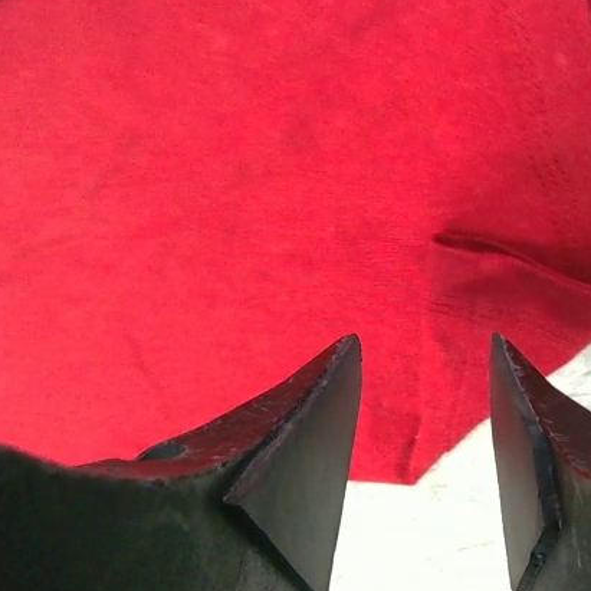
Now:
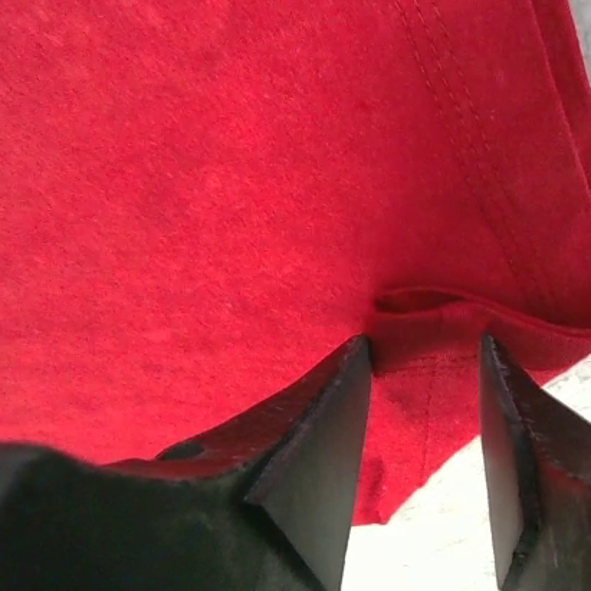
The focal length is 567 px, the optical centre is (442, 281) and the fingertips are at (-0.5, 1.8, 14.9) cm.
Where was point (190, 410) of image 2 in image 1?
[283, 324]
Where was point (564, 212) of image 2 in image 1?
out of view
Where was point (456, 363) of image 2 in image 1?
[493, 314]
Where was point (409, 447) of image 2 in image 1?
[446, 395]
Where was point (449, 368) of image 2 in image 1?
[487, 318]
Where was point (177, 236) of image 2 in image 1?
[308, 163]
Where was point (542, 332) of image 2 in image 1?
[574, 290]
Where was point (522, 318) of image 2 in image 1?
[556, 275]
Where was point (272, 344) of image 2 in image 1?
[356, 272]
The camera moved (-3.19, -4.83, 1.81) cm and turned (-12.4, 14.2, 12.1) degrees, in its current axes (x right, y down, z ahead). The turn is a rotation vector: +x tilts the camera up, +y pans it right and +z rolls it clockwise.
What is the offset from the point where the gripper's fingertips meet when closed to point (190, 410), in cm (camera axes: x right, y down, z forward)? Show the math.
Same point in image 1: (283, 324)
Lens distortion: small
Corrected for the turn = (283, 324) rotated by (12.4, -14.2, -12.1) degrees = (118, 251)
Disparity in y = 251 - 410 = -159 px
Pixels from centre = 251 - 281 = -30 px
Depth = (focal length * move down - pixels from centre * move ahead) / disparity = (567 * (-4.83) - (-30) * 1.81) / (-159) = (-2738.61 - (-54.3)) / (-159) = -2684.31 / (-159) = 16.9 cm
Right of the camera = (x - centre x) * depth / focal length = (190 - 442) * 16.9 / 567 = -7.5 cm
Down from the camera = (y - centre y) * depth / focal length = (410 - 281) * 16.9 / 567 = 3.8 cm
Offset = (right, down, depth) - fingertips = (-7.5, 3.8, 16.9) - (-0.5, 1.8, 14.9) = (-7.0, 2.0, 2.0) cm
Would the fingertips close on that exact spot? no
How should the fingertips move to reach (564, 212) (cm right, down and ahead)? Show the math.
Same point in image 1: out of view, so can't triangulate
Depth ~ 13.4 cm
Right of the camera = (x - centre x) * depth / focal length = (564 - 442) * 13.4 / 567 = 2.9 cm
Down from the camera = (y - centre y) * depth / focal length = (212 - 281) * 13.4 / 567 = -1.6 cm
Offset = (right, down, depth) - fingertips = (2.9, -1.6, 13.4) - (-0.5, 1.8, 14.9) = (3.4, -3.4, -1.5) cm
Would the fingertips close on that exact spot? no
